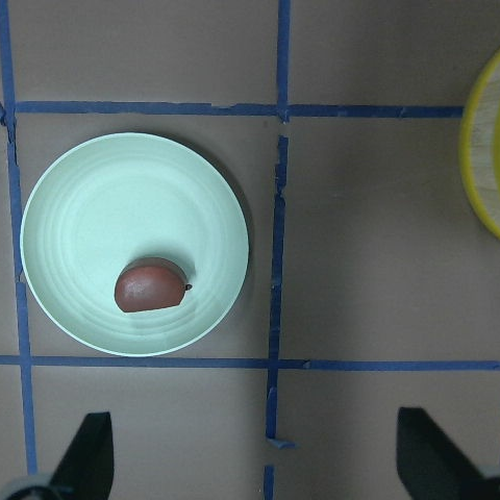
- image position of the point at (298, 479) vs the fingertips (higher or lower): lower
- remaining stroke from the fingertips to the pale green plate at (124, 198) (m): 0.288
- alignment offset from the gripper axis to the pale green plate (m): left 0.096 / up 0.074
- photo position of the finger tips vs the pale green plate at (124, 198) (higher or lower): lower
